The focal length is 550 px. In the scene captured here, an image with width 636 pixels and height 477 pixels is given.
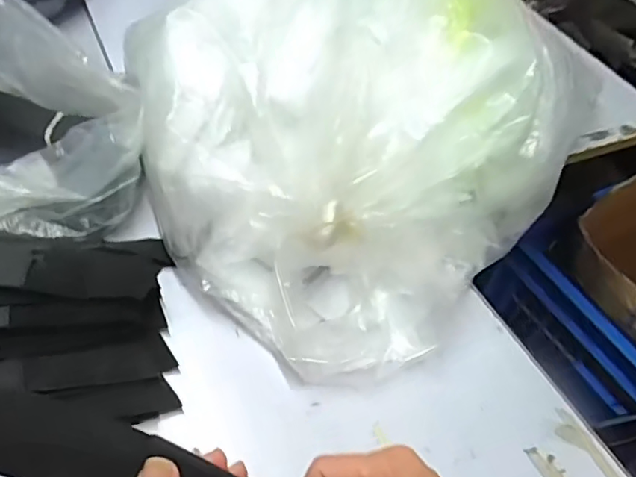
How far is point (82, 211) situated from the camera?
50.9 centimetres

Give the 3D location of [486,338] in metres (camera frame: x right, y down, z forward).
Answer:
(0.152, 0.093, 0.507)

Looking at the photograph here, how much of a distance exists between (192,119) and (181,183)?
53mm

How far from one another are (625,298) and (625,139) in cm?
26.5

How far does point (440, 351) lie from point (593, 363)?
1.824 feet

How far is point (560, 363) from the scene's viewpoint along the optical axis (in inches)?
38.97

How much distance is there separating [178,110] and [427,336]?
291 mm

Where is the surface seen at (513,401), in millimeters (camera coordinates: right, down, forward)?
(166, 141, 469)

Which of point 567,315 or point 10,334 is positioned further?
point 567,315

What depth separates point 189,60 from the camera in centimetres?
47.1

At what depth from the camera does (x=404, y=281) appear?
0.498 meters

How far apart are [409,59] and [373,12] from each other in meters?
0.057

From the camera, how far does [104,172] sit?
514mm

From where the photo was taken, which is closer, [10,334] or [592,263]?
[10,334]

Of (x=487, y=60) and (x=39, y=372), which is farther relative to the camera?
(x=487, y=60)

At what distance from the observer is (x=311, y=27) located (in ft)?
1.567

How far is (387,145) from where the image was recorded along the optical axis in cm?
46.4

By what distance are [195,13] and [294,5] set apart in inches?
3.33

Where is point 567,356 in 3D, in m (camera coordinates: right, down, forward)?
(0.428, 0.208, 0.967)

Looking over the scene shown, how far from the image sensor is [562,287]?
36.36 inches

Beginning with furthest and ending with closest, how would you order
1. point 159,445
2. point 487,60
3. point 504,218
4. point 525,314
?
point 525,314, point 504,218, point 487,60, point 159,445

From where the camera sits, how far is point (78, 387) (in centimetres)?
42.7

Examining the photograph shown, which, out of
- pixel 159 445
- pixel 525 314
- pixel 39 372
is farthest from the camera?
pixel 525 314
